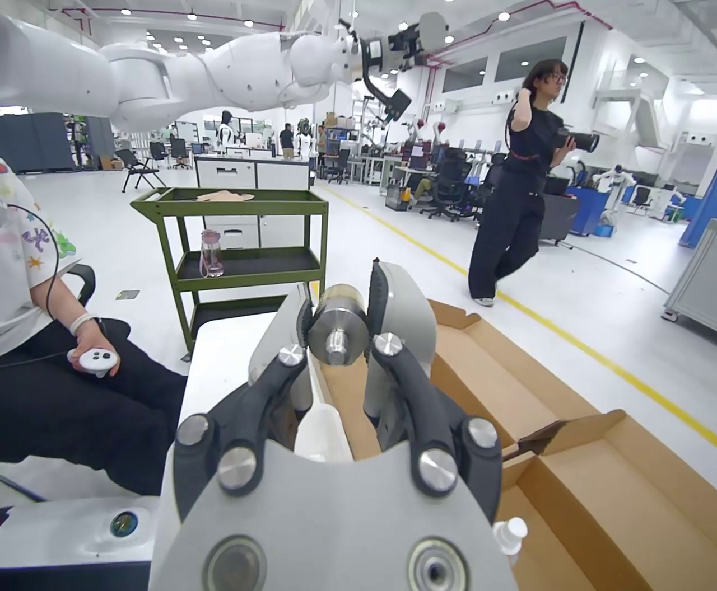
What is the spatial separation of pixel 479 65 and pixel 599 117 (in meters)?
2.70

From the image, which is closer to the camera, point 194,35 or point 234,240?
point 234,240

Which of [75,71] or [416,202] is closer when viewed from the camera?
[75,71]

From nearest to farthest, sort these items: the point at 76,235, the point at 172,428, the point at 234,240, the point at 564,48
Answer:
the point at 172,428
the point at 234,240
the point at 76,235
the point at 564,48

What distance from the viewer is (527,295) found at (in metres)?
2.02

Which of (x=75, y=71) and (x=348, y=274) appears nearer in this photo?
(x=75, y=71)

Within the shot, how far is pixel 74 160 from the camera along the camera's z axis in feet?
14.62

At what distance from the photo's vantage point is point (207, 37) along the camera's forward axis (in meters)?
5.45

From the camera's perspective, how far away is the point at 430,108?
19.127 ft

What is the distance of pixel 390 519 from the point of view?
5.0 centimetres

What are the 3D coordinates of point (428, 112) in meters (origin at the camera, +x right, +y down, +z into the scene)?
(1.699, -3.839, 5.802)

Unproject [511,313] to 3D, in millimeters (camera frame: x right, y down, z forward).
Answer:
(1080, 192, 1786)

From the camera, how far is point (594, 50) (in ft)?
12.04

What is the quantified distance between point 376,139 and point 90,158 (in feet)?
17.78

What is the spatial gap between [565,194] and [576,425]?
382.1cm

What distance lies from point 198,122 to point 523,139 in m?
5.82

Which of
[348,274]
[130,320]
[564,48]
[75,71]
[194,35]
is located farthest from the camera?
[194,35]

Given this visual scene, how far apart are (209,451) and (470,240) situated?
3508mm

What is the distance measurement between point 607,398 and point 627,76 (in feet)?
16.88

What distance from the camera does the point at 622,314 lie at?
6.084 ft

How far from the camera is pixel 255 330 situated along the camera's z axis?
629 mm

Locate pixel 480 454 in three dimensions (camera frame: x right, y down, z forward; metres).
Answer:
(0.032, 0.042, 0.064)

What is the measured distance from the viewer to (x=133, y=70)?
0.38m
